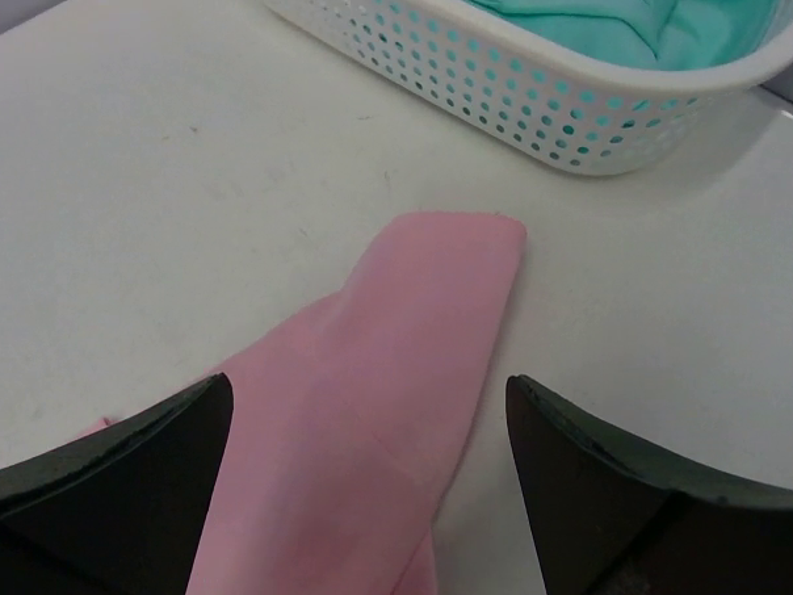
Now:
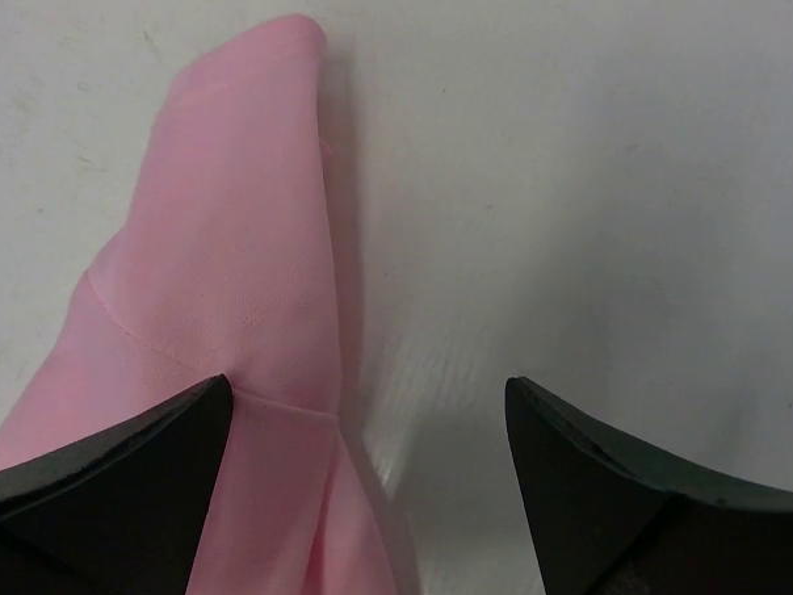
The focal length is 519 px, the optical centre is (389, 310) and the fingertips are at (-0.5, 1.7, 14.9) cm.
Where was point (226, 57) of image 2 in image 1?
[449, 221]
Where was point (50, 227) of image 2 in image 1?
[256, 267]
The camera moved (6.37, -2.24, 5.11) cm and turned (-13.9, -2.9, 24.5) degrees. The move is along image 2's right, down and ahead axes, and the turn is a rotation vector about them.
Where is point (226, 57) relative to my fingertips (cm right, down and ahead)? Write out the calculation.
Same point in image 1: (449, 221)
Lens distortion: small
Corrected for the turn = (449, 221) rotated by (13.9, 2.9, -24.5) degrees = (407, 61)
Parallax in x = 407 - 226 = 181 px
Pixels from centre = 407 - 389 = 18 px
Depth = (focal length · move right - pixels from centre · move ahead) / parallax = (519 · 6.37 - 18 · 5.11) / 181 = (3306.03 - 91.98) / 181 = 3214.05 / 181 = 17.8 cm
Right of the camera ≈ -5.7 cm
Down from the camera ≈ -8.8 cm
Offset = (right, down, depth) - fingertips = (-5.7, -8.8, 17.8) - (-0.5, 1.7, 14.9) = (-5.2, -10.5, 2.9) cm
Between the fingers? no
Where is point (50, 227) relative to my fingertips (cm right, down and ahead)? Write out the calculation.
Same point in image 1: (256, 267)
Lens distortion: small
Corrected for the turn = (256, 267) rotated by (13.9, 2.9, -24.5) degrees = (246, 197)
Parallax in x = 246 - 50 = 196 px
Pixels from centre = 246 - 389 = -143 px
Depth = (focal length · move right - pixels from centre · move ahead) / parallax = (519 · 6.37 - (-143) · 5.11) / 196 = (3306.03 - (-730.73)) / 196 = 4036.76 / 196 = 20.6 cm
Right of the camera ≈ -13.7 cm
Down from the camera ≈ -3.3 cm
Offset = (right, down, depth) - fingertips = (-13.7, -3.3, 20.6) - (-0.5, 1.7, 14.9) = (-13.2, -5.0, 5.7) cm
Between the fingers? no
